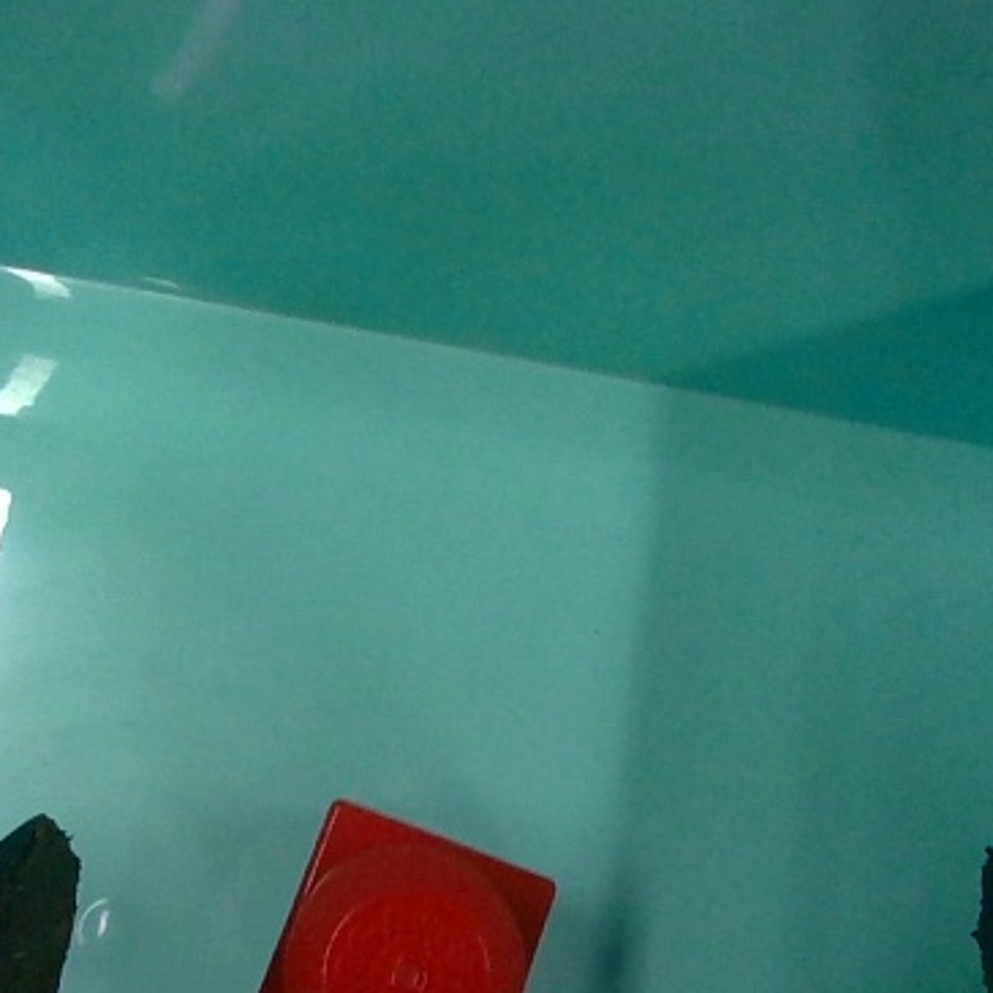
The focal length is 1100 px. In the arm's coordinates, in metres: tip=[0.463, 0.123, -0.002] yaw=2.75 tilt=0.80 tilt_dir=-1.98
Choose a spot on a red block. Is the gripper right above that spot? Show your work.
Red block: pixel (404, 956)
Going straight down, the gripper lands at: (493, 848)
Gap right in the picture ≈ -0.009 m
Gap up in the picture ≈ -0.011 m
Picture right, in the arm's axes = (cos(yaw), sin(yaw)) = (cos(2.75), sin(2.75)) = (-0.924, 0.382)
Picture up, in the arm's axes = (-sin(yaw), cos(yaw)) = (-0.382, -0.924)
Move = gap right × picture right + gap up × picture up = -0.009 × (-0.924, 0.382) + (-0.011) × (-0.382, -0.924) = (0.013, 0.007) m
Goal = tip + move = (0.463, 0.123) + (0.013, 0.007) = (0.476, 0.130) m
Length of the move = √(0.013² + 0.007²) = 0.015 m
Lined up (within 0.02 m)? 0.015 < 0.02, so yes
